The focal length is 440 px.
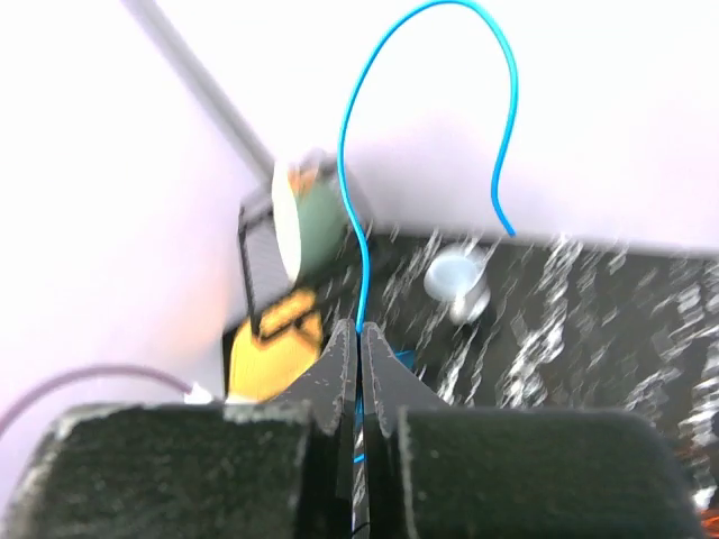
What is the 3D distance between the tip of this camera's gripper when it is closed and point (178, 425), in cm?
11.7

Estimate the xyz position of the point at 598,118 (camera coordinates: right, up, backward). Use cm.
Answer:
(28.4, 18.9, -52.8)

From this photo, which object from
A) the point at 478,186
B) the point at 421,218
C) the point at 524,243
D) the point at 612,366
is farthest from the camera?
the point at 421,218

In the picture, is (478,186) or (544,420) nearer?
(544,420)

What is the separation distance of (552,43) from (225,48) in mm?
476

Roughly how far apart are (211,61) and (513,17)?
484 millimetres

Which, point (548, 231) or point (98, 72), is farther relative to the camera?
point (548, 231)

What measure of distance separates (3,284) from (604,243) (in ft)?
2.89

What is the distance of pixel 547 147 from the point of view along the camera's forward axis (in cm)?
59.4

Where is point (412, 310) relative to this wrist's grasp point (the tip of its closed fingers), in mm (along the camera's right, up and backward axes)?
(89, -46, -643)

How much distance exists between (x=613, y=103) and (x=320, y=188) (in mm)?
365

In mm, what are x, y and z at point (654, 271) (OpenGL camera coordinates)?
(438, 5, -657)

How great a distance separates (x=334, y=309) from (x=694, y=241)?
0.60 meters

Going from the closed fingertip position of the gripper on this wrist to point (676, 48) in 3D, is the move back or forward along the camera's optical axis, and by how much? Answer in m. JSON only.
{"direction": "forward", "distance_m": 0.282}

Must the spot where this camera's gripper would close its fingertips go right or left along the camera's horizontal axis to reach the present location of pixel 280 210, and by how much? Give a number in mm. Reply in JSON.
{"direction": "left", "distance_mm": 123}

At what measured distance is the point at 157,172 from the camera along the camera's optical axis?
0.73 meters

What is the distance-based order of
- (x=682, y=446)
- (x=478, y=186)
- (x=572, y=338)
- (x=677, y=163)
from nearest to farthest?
1. (x=682, y=446)
2. (x=677, y=163)
3. (x=572, y=338)
4. (x=478, y=186)

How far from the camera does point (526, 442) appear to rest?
3.2cm

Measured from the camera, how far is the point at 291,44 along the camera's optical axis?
617 millimetres

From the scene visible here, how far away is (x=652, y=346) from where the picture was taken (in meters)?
0.60

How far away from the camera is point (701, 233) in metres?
0.61

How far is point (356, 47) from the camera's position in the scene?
0.58 m

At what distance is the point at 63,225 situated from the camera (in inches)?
24.51

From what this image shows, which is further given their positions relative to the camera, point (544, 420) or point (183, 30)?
point (183, 30)

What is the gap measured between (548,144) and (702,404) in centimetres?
38.1

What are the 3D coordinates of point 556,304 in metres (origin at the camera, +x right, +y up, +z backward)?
(0.303, -0.048, -0.689)

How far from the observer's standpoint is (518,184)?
677mm
